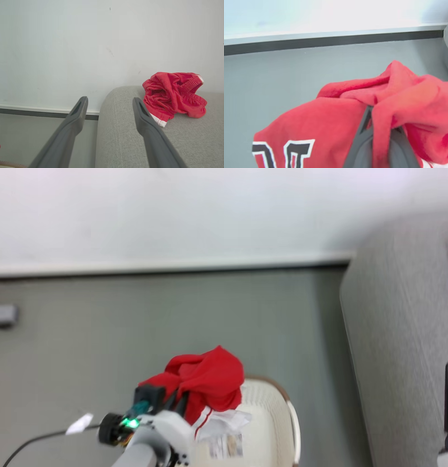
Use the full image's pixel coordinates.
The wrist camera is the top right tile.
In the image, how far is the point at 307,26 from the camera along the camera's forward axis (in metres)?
0.563

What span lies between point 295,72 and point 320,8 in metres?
0.208

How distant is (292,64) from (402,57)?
386mm

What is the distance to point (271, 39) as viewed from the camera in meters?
0.576

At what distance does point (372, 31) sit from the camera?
1.917ft

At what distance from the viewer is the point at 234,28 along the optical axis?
54.6 cm

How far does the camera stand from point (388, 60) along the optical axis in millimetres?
584

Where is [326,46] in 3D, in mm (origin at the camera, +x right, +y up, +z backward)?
(-30, 136, -628)

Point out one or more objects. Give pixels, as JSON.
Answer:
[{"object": "red jersey", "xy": [312, 140]}]

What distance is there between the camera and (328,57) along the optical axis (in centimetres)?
60.1

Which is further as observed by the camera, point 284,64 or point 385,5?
point 284,64

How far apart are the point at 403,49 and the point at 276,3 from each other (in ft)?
1.438

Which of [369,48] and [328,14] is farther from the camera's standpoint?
[369,48]

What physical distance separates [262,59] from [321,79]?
0.686 ft

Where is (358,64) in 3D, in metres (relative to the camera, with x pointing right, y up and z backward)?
(0.078, 0.069, -0.579)

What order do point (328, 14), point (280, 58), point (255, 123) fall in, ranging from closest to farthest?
point (255, 123) → point (328, 14) → point (280, 58)

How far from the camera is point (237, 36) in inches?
22.05

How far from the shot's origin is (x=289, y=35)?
1.866 feet
